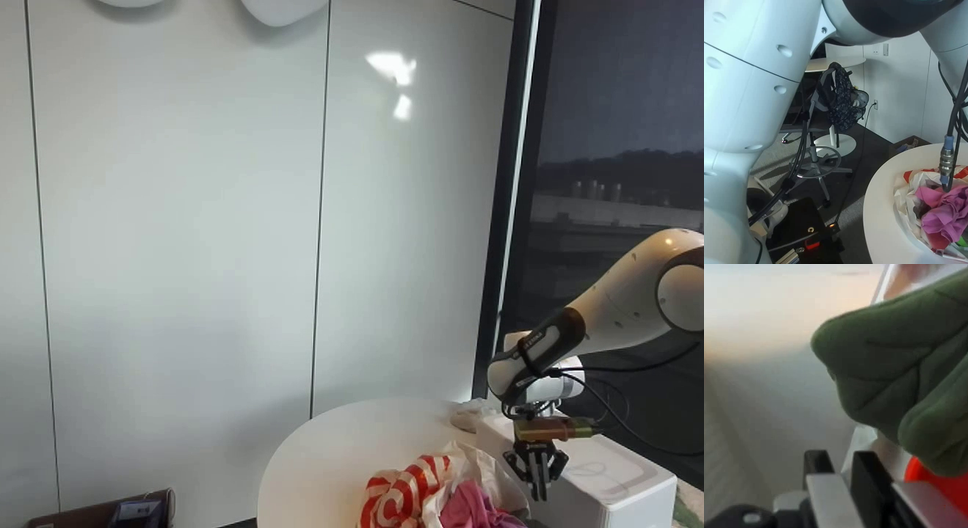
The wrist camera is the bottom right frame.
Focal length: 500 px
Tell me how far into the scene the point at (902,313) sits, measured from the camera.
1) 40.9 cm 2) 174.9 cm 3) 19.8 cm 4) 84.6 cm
3
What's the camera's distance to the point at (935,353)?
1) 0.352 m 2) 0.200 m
2
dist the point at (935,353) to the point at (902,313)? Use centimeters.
2.0 cm
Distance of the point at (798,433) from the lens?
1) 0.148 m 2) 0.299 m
2
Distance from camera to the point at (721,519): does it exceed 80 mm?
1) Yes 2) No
1
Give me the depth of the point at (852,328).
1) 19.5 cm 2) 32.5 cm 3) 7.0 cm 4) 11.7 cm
1
